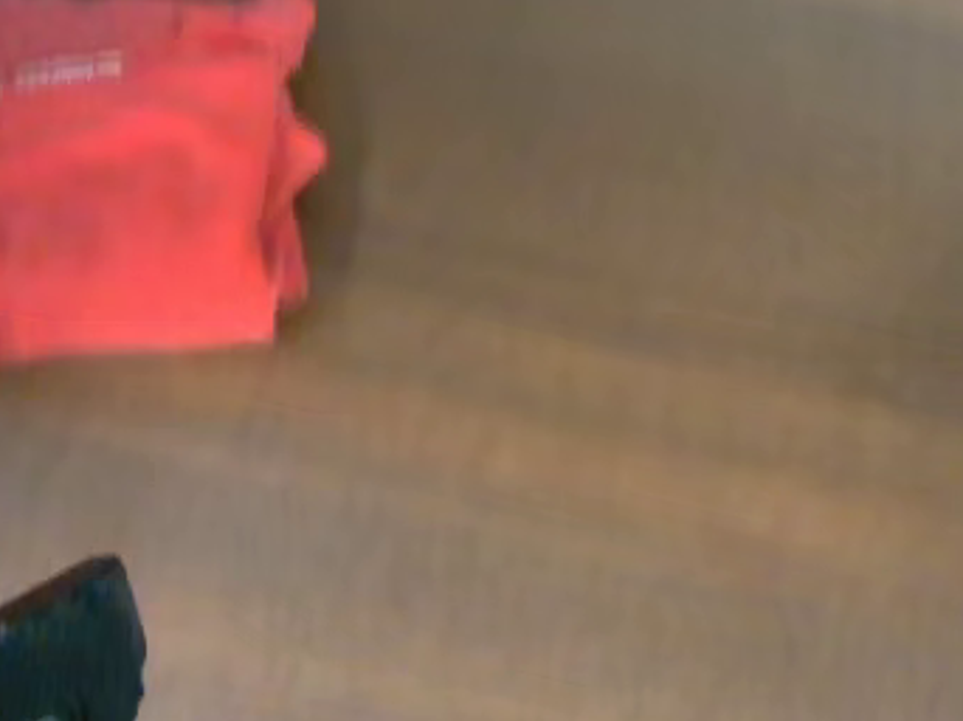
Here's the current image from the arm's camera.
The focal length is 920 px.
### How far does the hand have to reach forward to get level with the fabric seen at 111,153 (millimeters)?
318 mm.

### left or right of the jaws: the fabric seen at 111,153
Left.

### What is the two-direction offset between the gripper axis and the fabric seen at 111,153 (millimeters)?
215 mm to the left and 57 mm down.

